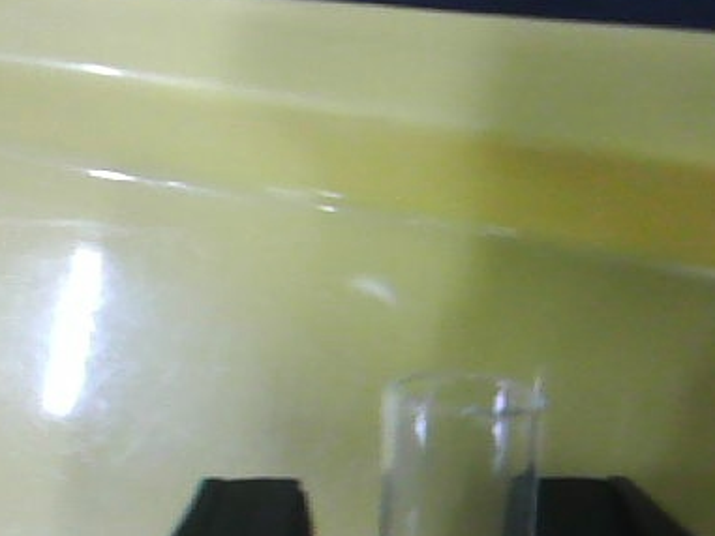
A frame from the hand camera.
(1) The yellow tray @ [376, 128] or the spot at [464, 0]: which one is farther away from the camera?
Solution: the spot at [464, 0]
(2) Checking: how far is the spot at [398, 186] from the yellow tray @ [376, 128]?
Solution: about 1.7 cm
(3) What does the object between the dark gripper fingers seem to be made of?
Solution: It seems to be made of clear glass or clear plastic.
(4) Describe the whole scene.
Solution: The view looks onto a glossy yellow surface with ridges running across it and a bright light reflected on the left. Two dark gripper fingers reach in from the bottom, with the rim of something see-through between them. The picture is somewhat blurry, and a dark strip shows along the top.
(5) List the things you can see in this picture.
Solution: A clear cylindrical container, two dark gripper fingers, and a shiny yellow surface with raised edges are in view, with a strip of something dark at the top.
(6) Under 22 cm from the camera, the spot at [398, 186]?
Solution: yes
